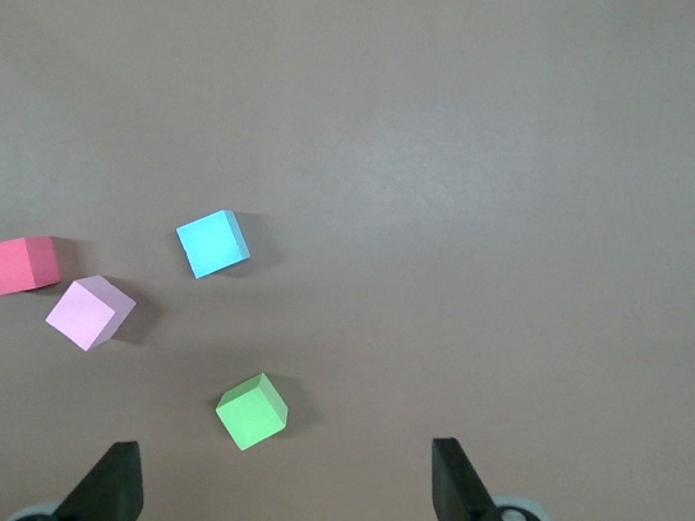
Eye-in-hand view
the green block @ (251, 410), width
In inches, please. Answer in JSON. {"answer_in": 2.9}
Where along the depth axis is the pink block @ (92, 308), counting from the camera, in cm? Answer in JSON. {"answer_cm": 56.0}
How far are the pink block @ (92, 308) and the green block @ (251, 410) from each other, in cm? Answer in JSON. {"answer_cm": 21.5}
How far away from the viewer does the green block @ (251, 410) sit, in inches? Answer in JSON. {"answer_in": 22.6}
